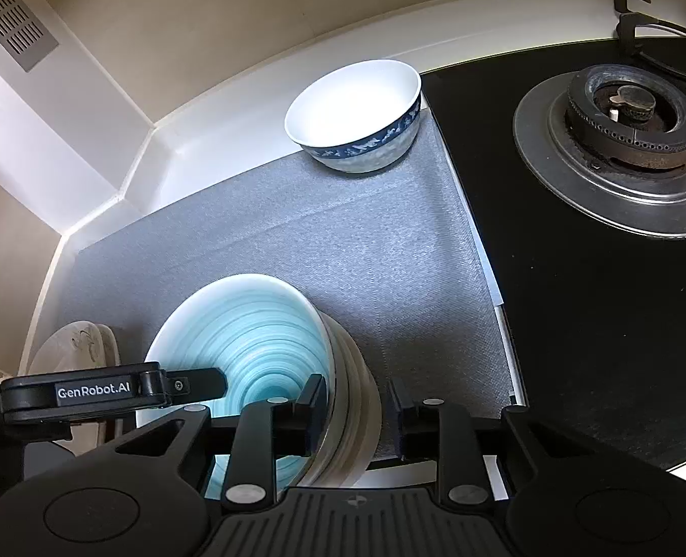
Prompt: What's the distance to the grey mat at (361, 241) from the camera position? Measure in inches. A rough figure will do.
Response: 11 inches

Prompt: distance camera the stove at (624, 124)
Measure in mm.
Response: 191 millimeters

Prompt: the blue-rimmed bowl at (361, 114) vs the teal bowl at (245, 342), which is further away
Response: the blue-rimmed bowl

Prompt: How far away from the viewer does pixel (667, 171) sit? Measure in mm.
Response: 187 millimeters

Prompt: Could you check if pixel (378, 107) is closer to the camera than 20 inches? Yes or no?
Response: yes

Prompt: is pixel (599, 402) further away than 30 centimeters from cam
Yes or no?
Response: no

